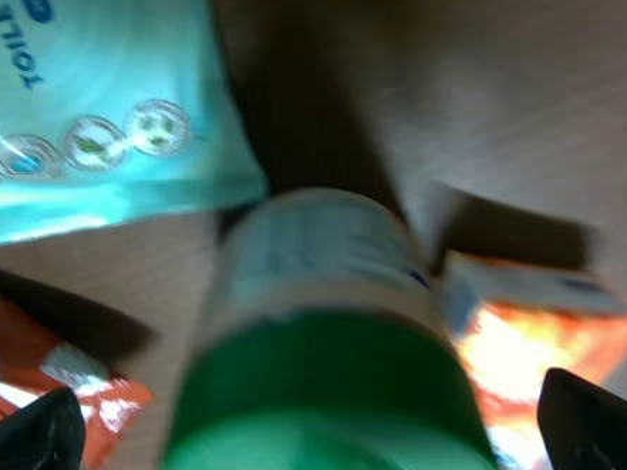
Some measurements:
### Which has less clearance from the photo's top edge, the small orange-and-white packet at column 548, row 338 or the teal tissue packet at column 77, row 118?
a. the teal tissue packet
b. the small orange-and-white packet
a. the teal tissue packet

### Which direction, left or right, should a viewer glance to move from the small orange-and-white packet at column 548, row 338 over to the teal tissue packet at column 77, row 118 in this picture?
a. left
b. right
a. left

### After applying np.flipud to the image, which would appear lower, the teal tissue packet at column 77, row 118 or the small orange-and-white packet at column 548, row 338?
a. the small orange-and-white packet
b. the teal tissue packet
b. the teal tissue packet

### Which vertical edge of the frame is not the closest one to the small orange-and-white packet at column 548, row 338, right or left?
a. left
b. right
a. left

